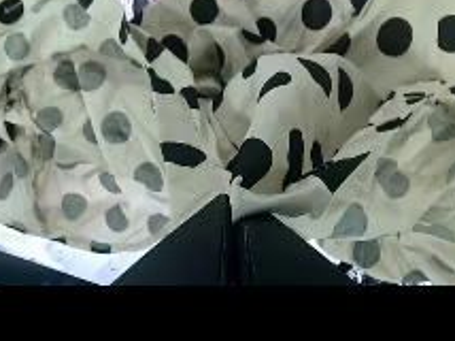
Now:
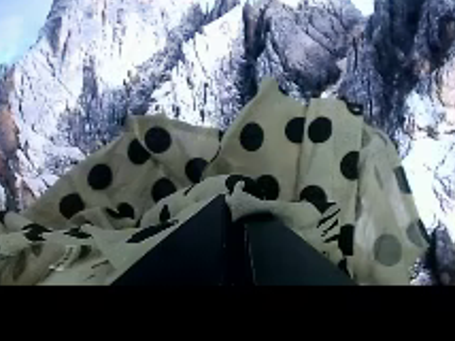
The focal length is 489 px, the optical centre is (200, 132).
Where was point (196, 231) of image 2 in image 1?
on the gripper
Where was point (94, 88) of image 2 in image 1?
out of view
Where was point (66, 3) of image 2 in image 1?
out of view
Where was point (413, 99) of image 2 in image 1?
out of view
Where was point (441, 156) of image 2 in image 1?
out of view
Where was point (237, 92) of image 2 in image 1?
out of view
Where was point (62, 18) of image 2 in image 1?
out of view
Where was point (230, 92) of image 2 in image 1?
out of view
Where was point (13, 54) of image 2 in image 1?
out of view
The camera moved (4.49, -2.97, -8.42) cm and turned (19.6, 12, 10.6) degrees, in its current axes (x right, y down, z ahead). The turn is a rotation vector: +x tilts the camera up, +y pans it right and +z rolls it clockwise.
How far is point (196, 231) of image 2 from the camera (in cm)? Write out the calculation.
In image 1: it moves with the camera, so can't triangulate
Estimated depth ≈ 13.0 cm
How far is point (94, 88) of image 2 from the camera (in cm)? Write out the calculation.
In image 1: out of view, so can't triangulate
Estimated depth ≈ 61.9 cm
